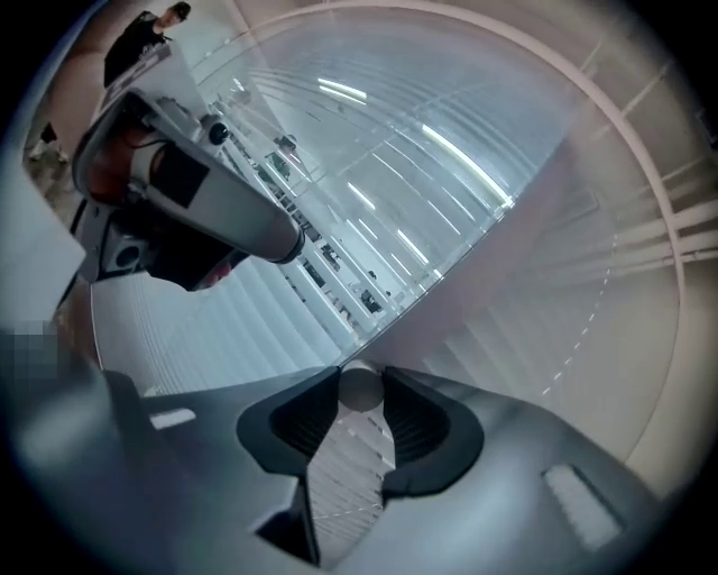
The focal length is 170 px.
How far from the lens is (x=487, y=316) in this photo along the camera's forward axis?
134 mm

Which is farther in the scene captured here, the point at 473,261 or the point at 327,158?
the point at 327,158

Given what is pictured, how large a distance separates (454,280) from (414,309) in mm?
33

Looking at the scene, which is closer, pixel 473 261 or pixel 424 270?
pixel 473 261

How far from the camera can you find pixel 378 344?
10.5 centimetres

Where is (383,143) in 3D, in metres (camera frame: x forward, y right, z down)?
(0.155, 0.025, -0.158)

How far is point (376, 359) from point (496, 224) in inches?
5.17

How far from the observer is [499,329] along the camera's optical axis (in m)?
0.131

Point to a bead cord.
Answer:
(595, 309)

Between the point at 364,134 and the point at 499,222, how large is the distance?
172 millimetres

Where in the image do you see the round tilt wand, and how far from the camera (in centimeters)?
[359,388], 9.7 centimeters

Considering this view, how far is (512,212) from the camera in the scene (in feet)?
0.328

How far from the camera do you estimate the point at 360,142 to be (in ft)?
0.519

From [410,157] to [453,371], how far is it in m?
0.217

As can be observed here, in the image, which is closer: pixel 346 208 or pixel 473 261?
pixel 473 261

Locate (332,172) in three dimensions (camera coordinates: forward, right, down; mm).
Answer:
(159, -30, -120)

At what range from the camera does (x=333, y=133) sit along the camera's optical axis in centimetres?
16.2

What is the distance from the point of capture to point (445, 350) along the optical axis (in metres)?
0.135

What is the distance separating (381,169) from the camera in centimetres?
15.4
